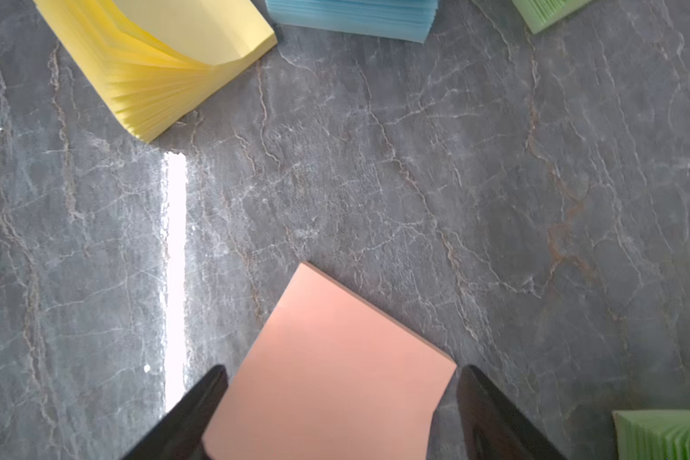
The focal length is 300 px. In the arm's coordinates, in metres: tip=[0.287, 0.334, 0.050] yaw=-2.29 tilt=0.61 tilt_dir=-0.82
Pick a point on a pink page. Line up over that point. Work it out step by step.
Pink page: at (355, 367)
Where the gripper would land: (338, 359)
Gap right in the image ≈ 0.006 m
Gap up in the image ≈ -0.003 m
Image right, in the arm's axes = (cos(yaw), sin(yaw)) = (cos(-2.29), sin(-2.29)) = (-0.659, -0.752)
Image up, in the arm's axes = (-sin(yaw), cos(yaw)) = (0.752, -0.659)
Move = gap right × image right + gap up × image up = 0.006 × (-0.659, -0.752) + (-0.003) × (0.752, -0.659) = (-0.006, -0.003) m
Goal = tip + move = (0.287, 0.334) + (-0.006, -0.003) = (0.281, 0.331) m
Distance to move = √((-0.006)² + (-0.003)²) = 0.007 m
Lined up to begin with (within 0.02 m)? 0.007 < 0.02, so yes
